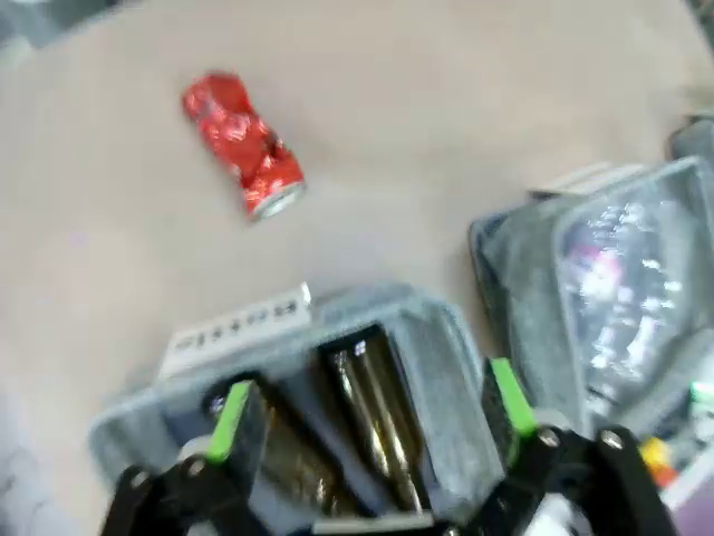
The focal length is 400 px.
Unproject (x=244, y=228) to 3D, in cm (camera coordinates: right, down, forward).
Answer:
(-9.3, -3.8, 32.6)

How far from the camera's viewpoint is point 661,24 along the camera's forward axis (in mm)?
464

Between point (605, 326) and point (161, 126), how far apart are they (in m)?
0.481

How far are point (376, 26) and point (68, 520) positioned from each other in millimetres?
595

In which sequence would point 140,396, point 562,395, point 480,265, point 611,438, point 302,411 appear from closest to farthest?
1. point 611,438
2. point 140,396
3. point 562,395
4. point 302,411
5. point 480,265

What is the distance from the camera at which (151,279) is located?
1.015 feet

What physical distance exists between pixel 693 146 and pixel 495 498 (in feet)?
1.832

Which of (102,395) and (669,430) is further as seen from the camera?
(669,430)

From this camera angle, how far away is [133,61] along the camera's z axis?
310 millimetres

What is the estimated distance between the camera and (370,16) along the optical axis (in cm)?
35.7

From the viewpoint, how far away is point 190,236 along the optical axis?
317mm

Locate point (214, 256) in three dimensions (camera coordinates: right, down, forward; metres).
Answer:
(-0.117, -0.015, 0.320)

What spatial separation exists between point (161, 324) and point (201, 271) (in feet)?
0.185

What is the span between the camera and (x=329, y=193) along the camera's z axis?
1.118 ft

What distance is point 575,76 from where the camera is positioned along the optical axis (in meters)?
0.404

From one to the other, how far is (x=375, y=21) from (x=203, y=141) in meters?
0.211

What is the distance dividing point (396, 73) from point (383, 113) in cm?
4.9

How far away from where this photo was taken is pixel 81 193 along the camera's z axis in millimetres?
298

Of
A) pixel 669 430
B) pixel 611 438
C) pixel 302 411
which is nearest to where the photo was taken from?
pixel 611 438

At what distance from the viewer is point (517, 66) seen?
387 millimetres

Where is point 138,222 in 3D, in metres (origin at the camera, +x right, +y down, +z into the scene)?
(-0.185, -0.044, 0.309)

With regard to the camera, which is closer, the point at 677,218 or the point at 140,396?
the point at 140,396
